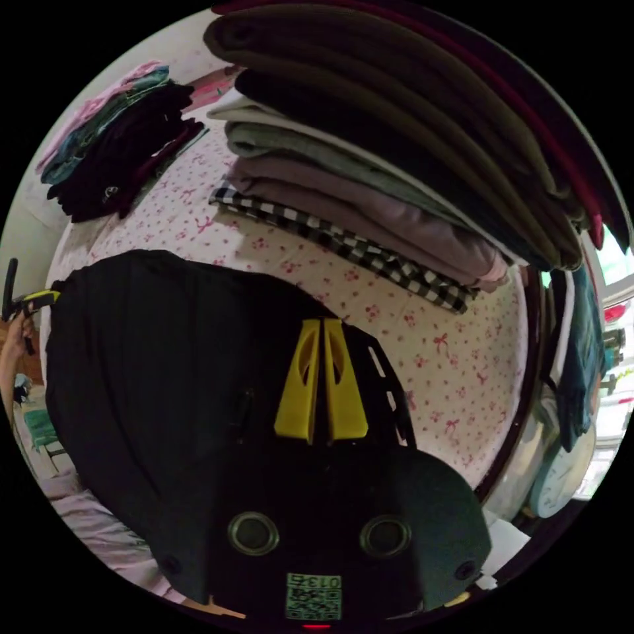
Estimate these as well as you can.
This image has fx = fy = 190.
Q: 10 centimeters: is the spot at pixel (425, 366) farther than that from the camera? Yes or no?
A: yes
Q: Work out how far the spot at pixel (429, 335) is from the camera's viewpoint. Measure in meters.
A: 0.21 meters, roughly.
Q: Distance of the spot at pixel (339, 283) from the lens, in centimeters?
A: That's 21 centimeters.
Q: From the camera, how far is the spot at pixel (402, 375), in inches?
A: 8 inches or so.
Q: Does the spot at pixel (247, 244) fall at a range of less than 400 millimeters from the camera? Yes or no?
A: yes
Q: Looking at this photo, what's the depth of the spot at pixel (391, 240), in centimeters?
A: 17 centimeters, roughly.
